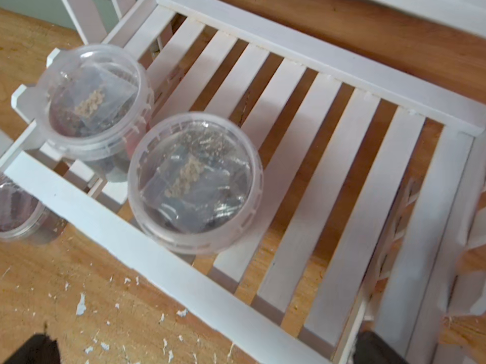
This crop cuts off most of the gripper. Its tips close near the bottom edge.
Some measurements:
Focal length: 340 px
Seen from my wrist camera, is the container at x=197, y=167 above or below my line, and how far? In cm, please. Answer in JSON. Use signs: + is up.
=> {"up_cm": 0.4}
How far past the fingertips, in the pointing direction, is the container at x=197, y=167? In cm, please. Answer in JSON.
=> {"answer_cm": 9.5}
